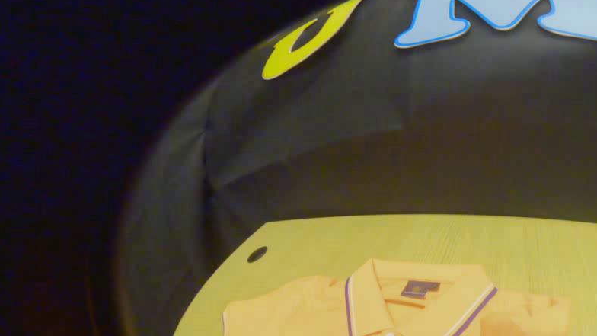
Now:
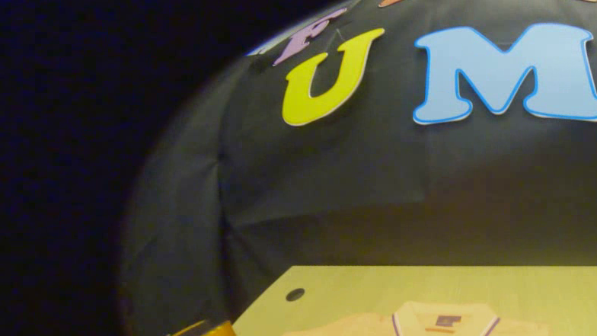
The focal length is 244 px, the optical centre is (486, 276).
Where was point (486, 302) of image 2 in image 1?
[480, 264]
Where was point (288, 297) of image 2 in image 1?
[249, 258]
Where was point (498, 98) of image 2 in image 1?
[504, 17]
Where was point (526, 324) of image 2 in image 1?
[534, 299]
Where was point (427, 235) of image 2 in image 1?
[408, 175]
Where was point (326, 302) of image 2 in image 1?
[285, 261]
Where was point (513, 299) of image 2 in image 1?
[518, 261]
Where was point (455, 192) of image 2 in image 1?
[445, 117]
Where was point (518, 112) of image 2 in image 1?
[530, 29]
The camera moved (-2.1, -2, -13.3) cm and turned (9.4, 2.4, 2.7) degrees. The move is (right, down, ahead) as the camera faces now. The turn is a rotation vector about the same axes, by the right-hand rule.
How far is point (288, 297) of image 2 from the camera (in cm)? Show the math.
Match in image 1: (249, 258)
Lens distortion: too large to triangulate
Depth ≈ 42.9 cm
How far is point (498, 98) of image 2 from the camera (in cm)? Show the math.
Match in image 1: (504, 17)
Lens distortion: too large to triangulate
Depth ≈ 31.4 cm
